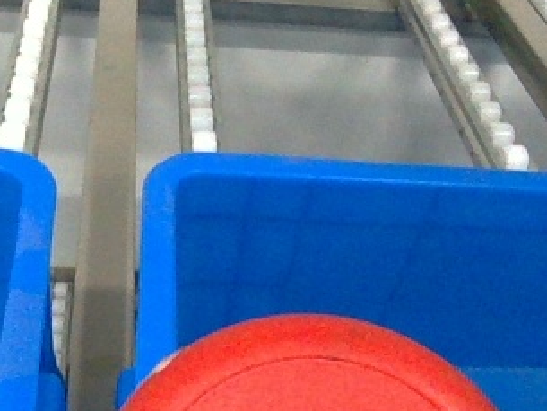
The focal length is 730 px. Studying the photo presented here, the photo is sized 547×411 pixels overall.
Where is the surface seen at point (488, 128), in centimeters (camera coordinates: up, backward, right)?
(7.6, -76.1, 21.6)

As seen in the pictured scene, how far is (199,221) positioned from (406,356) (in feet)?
0.952

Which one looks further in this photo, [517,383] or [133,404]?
[517,383]

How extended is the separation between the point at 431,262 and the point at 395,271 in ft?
0.064

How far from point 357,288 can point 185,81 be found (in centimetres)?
40.6

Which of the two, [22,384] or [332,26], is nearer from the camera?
[22,384]

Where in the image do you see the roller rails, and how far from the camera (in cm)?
(196,27), 81.2 cm

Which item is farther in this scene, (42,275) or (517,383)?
(517,383)

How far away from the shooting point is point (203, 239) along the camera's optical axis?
36.2 centimetres

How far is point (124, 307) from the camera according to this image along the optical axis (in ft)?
1.457

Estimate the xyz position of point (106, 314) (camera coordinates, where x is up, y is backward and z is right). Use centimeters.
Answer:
(-6.8, -43.8, -10.4)

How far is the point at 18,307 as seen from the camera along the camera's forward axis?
26.5 centimetres

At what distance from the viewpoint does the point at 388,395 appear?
0.066m

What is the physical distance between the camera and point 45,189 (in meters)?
0.312

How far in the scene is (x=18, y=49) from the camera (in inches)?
28.94

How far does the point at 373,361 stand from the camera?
6.7cm

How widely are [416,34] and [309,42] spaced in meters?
0.173

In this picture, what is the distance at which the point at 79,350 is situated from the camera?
0.412 meters
